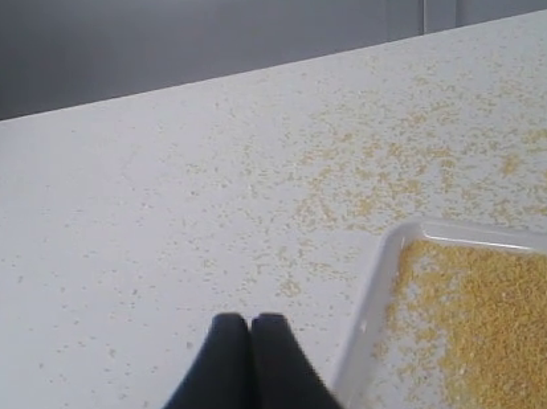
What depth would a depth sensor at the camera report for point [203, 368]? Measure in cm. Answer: 9.4 centimetres
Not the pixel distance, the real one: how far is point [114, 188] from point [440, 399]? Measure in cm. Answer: 34.9 centimetres
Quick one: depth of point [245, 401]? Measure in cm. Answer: 8.8 centimetres
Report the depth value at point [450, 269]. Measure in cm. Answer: 46.5 centimetres
